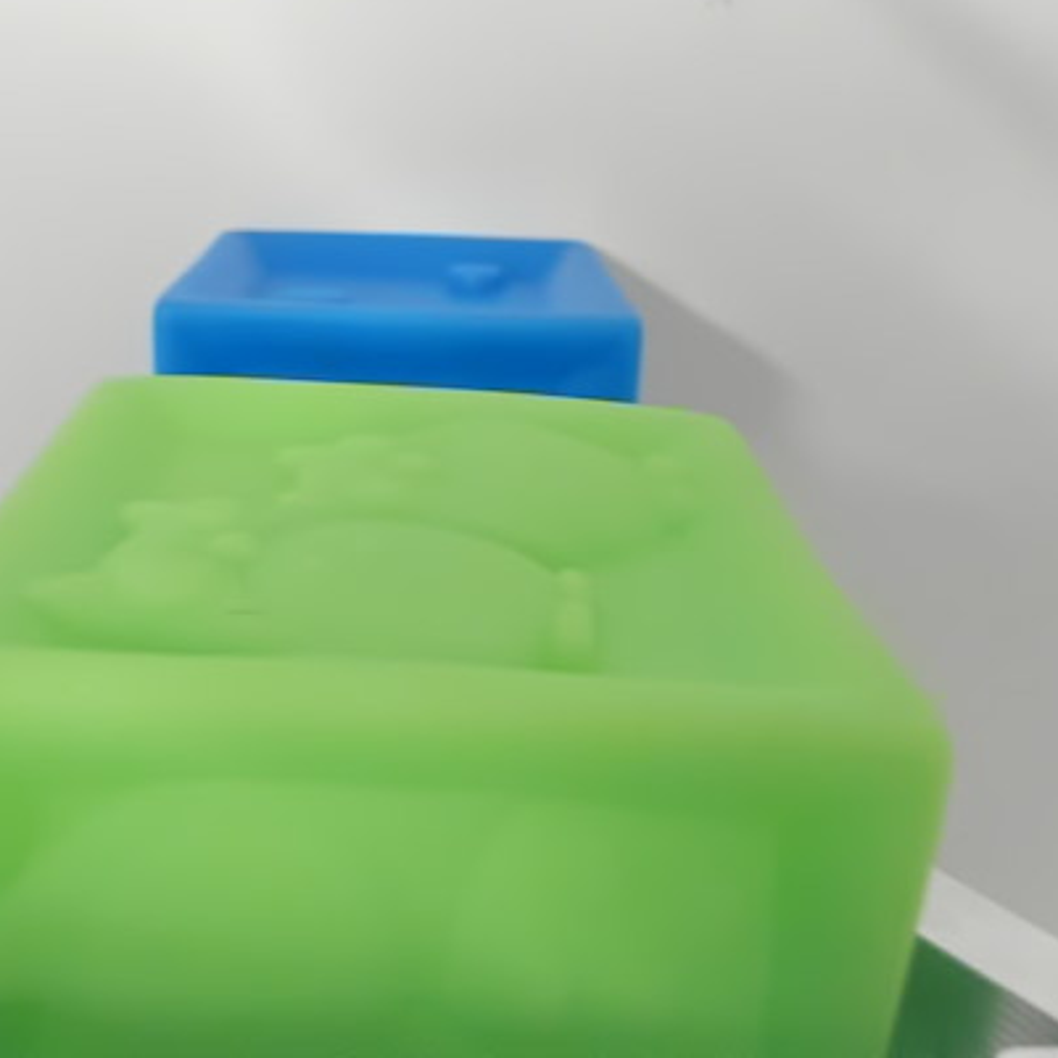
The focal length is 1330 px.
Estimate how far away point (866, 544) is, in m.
0.208
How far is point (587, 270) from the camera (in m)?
0.177
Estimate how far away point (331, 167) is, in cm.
19.2
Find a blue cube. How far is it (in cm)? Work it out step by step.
Position in the image: (460, 312)
Edges: (162, 295), (639, 323)
Size in the image = sqrt((639 - 162)^2 + (323 - 295)^2) = 478 px
True size ≈ 5.3 cm
Depth = focal length * true size / size in the image = 1330 * 5.3 / 478 = 14.7 cm
